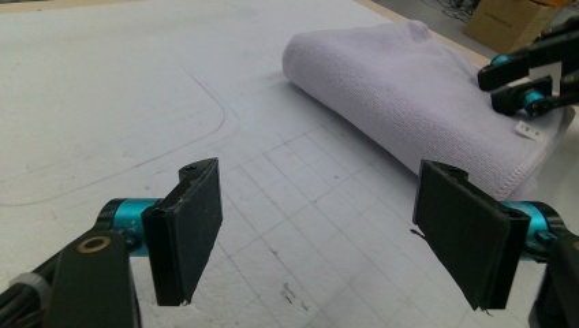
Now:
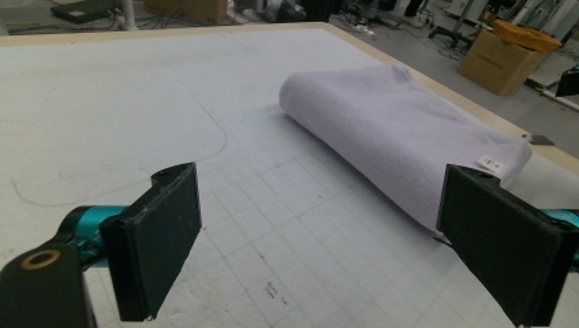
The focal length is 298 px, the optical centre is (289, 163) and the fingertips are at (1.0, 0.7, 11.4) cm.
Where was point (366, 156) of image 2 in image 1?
[388, 127]
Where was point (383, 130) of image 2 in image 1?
[407, 95]
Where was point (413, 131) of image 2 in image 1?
[439, 96]
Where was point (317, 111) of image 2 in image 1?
[328, 76]
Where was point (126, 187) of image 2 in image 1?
[108, 178]
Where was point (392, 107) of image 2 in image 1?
[413, 68]
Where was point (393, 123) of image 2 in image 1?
[417, 87]
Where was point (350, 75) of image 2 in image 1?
[363, 34]
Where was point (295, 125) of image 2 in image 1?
[302, 94]
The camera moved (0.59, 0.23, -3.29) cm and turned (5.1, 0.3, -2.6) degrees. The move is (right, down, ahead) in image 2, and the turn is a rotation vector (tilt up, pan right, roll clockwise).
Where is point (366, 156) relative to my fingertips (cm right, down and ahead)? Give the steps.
Match in image 1: (388, 127)
Lens distortion: small
Without the rotation = (388, 127) rotated by (-5.1, -0.3, 2.6) degrees = (387, 158)
Disparity in x = 387 − 366 = 21 px
Pixels from centre = 387 − 289 = 98 px
Depth = (focal length × move right − pixels from centre × move ahead) / disparity = (298 × 0.59 − 98 × (-3.29)) / 21 = (175.82 − (-322.42)) / 21 = 498.24 / 21 = 23.7 cm
Right of the camera = (x − centre x) × depth / focal length = (366 − 289) × 23.7 / 298 = 6.1 cm
Down from the camera = (y − centre y) × depth / focal length = (156 − 163) × 23.7 / 298 = -0.6 cm
Offset = (right, down, depth) − fingertips = (6.1, -0.6, 23.7) − (1.0, 0.7, 11.4) = (5.1, -1.3, 12.3) cm
If I closed now, would that point be between the fingertips? no
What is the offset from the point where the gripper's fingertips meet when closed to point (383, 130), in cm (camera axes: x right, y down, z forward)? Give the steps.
Match in image 1: (407, 95)
Lens distortion: small
Without the rotation = (407, 95) rotated by (-5.1, -0.3, 2.6) degrees = (406, 128)
Disparity in x = 406 − 383 = 23 px
Pixels from centre = 406 − 289 = 117 px
Depth = (focal length × move right − pixels from centre × move ahead) / disparity = (298 × 0.59 − 117 × (-3.29)) / 23 = (175.82 − (-384.93)) / 23 = 560.75 / 23 = 24.4 cm
Right of the camera = (x − centre x) × depth / focal length = (383 − 289) × 24.4 / 298 = 7.7 cm
Down from the camera = (y − centre y) × depth / focal length = (130 − 163) × 24.4 / 298 = -2.7 cm
Offset = (right, down, depth) − fingertips = (7.7, -2.7, 24.4) − (1.0, 0.7, 11.4) = (6.7, -3.4, 13.0) cm
If I closed now, would that point be between the fingertips? no
